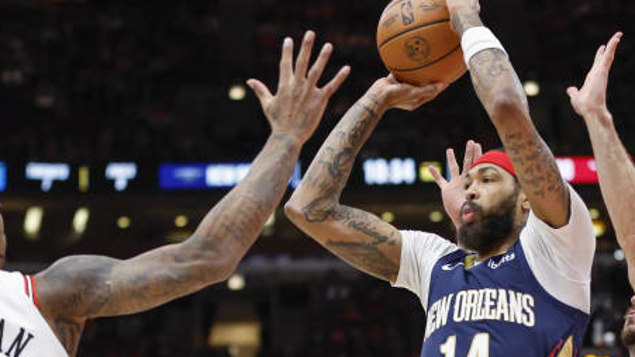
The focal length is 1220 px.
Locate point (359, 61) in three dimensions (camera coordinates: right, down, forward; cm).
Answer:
(89, -246, 2553)

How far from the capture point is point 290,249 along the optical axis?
25449 millimetres

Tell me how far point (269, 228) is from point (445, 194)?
20.1 meters

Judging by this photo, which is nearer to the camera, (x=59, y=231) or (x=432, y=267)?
(x=432, y=267)

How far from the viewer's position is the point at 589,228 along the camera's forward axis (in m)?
4.31

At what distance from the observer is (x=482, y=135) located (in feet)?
76.0

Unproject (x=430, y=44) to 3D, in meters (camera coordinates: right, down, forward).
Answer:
(0.46, -0.55, 5.00)

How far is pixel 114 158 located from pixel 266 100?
19.1m

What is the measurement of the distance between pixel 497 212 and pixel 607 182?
22.4 inches

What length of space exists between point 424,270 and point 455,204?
0.43m

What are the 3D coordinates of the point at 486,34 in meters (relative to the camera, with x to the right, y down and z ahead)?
(0.63, -0.54, 4.51)

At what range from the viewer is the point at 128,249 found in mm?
25302

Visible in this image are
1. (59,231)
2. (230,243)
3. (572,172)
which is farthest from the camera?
(59,231)

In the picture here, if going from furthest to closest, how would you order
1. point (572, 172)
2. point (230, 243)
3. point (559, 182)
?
point (572, 172), point (559, 182), point (230, 243)

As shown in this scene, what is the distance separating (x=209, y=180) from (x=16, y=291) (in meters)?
19.1

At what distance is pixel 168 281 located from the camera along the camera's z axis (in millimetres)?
3233

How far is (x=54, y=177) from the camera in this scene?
2217cm

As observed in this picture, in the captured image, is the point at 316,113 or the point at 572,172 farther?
the point at 572,172

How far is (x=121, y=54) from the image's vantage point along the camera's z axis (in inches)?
1017

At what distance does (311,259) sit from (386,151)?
12.8ft

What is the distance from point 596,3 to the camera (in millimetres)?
26362

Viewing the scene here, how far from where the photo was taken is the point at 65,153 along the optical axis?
74.4ft

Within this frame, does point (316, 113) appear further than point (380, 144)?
No
